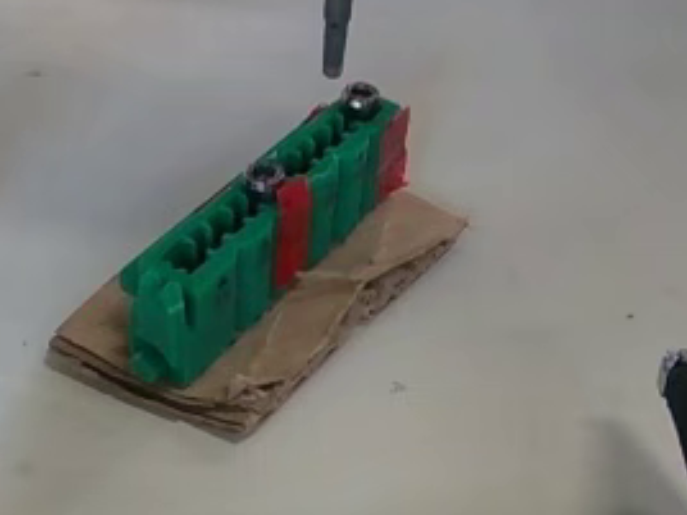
Operator: Is the small green terminal block at (x=273, y=221) less than 2.1 inches away from where the picture was taken? Yes or no?
Robot: No
Operator: Quick check: how far is point (x=642, y=472) from the small green terminal block at (x=273, y=221)? Answer in inches. Round it.
Robot: 2
Operator: Compute the depth of point (x=47, y=500) in camera coordinates. Answer in inches. Round it.
Robot: 4
Operator: Calculate the distance from point (x=47, y=500) to point (x=593, y=277). Answer in inches. Round it.
Robot: 3
